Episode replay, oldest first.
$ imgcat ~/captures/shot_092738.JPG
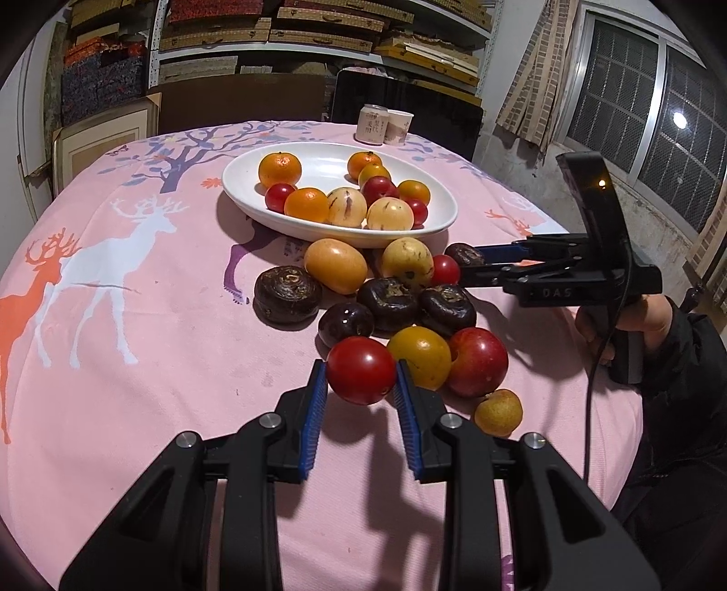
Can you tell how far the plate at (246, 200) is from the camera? 19.9 centimetres.
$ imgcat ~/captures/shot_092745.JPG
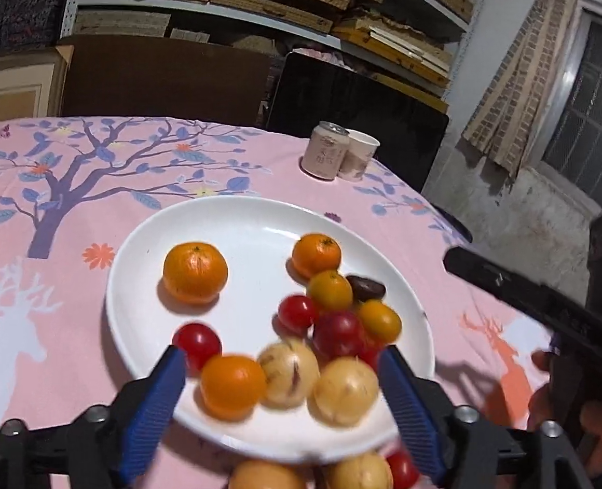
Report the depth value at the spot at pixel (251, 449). 12.9 centimetres.
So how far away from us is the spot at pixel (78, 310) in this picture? 18.7 centimetres.
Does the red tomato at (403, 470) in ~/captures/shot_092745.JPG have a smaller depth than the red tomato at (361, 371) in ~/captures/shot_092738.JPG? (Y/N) N.
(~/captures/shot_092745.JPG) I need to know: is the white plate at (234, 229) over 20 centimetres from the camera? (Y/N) Y.
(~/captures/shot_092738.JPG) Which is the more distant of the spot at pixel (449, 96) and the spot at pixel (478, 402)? The spot at pixel (449, 96).
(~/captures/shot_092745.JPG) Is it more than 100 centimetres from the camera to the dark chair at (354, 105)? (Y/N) Y.
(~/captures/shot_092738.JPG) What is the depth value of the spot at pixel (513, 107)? 119.2 centimetres.
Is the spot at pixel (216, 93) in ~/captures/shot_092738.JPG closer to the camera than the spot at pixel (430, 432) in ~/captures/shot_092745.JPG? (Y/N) N.
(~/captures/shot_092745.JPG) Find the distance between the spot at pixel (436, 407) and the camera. 7.8 centimetres.
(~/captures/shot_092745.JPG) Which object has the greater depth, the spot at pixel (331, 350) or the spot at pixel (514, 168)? The spot at pixel (514, 168).
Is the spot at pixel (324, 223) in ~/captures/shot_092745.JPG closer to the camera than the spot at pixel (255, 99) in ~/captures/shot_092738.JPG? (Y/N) Y.
